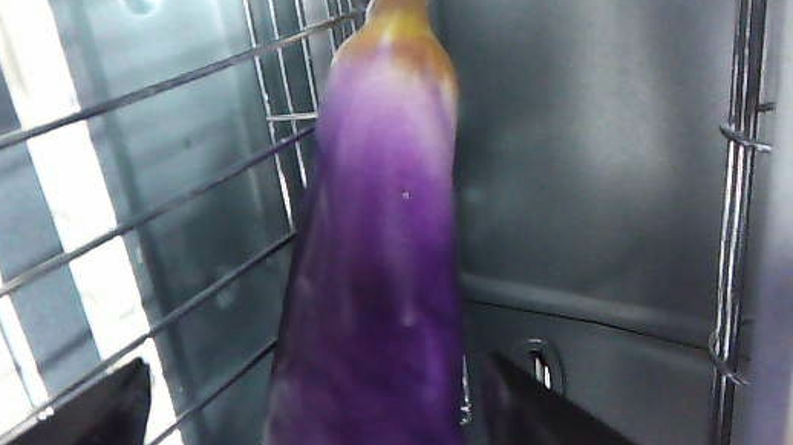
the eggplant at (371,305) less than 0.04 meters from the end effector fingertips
Yes.
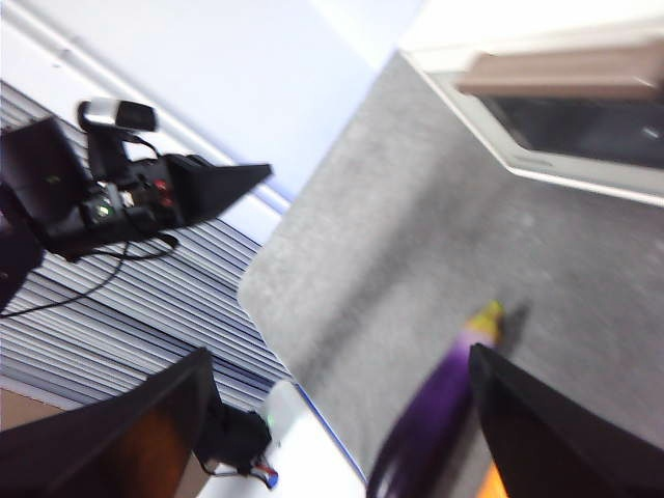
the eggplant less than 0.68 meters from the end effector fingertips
Yes.
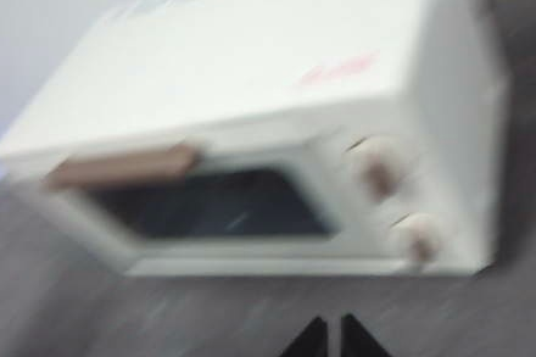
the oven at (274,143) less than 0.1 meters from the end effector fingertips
No.
